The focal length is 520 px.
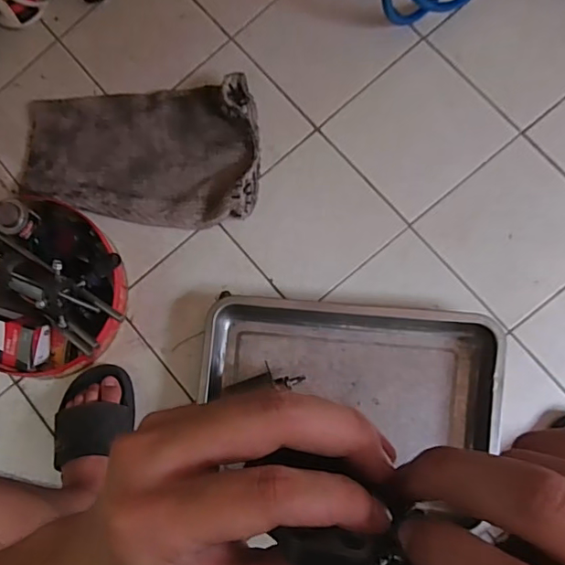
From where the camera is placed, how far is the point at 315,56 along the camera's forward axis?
2.886 feet

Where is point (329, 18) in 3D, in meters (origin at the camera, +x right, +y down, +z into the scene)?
(0.057, -0.387, 0.893)

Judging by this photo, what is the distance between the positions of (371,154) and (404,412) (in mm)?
376

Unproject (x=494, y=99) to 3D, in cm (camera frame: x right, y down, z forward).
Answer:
(28.3, -24.6, 86.0)

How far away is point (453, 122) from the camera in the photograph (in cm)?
84.9

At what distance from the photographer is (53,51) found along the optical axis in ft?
2.863

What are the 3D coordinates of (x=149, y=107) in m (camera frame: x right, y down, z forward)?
(-0.210, -0.263, 0.832)

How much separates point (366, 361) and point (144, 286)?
1.126ft

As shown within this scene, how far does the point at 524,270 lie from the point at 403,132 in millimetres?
256

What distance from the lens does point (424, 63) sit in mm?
867

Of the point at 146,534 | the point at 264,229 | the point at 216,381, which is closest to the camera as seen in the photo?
the point at 146,534

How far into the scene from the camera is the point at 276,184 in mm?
824

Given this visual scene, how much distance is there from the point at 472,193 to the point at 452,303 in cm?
15.6

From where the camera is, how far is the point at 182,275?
0.793 m

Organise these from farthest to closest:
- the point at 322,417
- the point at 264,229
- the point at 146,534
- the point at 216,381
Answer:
the point at 264,229 > the point at 216,381 > the point at 322,417 > the point at 146,534

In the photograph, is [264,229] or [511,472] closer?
[511,472]

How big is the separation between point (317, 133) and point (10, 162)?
1.587 feet

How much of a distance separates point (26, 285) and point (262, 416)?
1.969ft

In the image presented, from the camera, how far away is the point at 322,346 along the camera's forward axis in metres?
0.769

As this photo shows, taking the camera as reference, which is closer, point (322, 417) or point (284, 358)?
point (322, 417)

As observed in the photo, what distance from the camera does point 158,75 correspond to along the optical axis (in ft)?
2.845

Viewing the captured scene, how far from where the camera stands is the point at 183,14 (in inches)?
34.91
